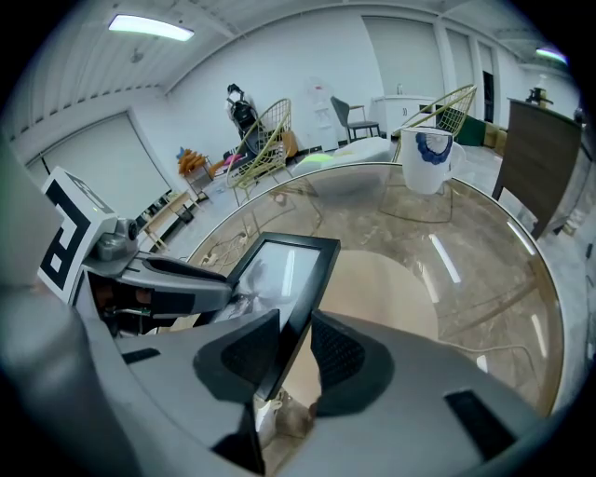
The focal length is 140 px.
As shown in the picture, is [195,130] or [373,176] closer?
[373,176]

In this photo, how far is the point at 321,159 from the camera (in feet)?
3.558

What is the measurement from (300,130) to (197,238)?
2.466 metres

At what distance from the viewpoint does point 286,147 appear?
201.3 centimetres

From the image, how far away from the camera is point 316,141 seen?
7.557 ft

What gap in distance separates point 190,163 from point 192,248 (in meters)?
2.035

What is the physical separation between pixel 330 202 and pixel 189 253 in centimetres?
143.4

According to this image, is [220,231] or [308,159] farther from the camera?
[308,159]

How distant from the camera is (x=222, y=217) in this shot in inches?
59.64

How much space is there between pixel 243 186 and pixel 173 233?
2.291 meters

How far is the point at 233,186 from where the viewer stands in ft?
1.895

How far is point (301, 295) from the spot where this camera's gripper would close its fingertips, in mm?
16

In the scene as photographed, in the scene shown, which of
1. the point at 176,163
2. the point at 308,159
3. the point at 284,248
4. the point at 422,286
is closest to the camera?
the point at 284,248

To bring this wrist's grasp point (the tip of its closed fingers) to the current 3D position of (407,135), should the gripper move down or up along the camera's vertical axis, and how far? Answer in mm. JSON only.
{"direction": "up", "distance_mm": 197}

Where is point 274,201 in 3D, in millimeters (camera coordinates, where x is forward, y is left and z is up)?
(369, 59, 113)

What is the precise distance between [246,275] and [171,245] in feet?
7.286

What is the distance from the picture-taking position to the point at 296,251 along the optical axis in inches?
5.22

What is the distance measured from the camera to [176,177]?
209.8 cm

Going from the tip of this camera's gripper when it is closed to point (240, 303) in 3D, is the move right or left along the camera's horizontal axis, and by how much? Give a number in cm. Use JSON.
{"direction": "left", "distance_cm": 4.3}

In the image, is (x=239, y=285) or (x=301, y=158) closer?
(x=239, y=285)

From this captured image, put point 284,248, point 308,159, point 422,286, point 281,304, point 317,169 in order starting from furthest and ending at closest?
point 308,159
point 317,169
point 422,286
point 284,248
point 281,304

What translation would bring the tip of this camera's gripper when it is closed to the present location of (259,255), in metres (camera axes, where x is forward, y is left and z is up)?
(0.034, 0.030, 0.040)

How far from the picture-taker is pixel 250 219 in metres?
0.356

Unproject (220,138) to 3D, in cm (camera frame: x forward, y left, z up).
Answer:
(229.6, 156.0, 216.5)

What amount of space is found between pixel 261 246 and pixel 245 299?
2.18 inches

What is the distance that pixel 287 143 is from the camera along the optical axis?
2.010 meters

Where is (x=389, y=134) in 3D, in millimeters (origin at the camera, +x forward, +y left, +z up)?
(1651, -1477, 1719)
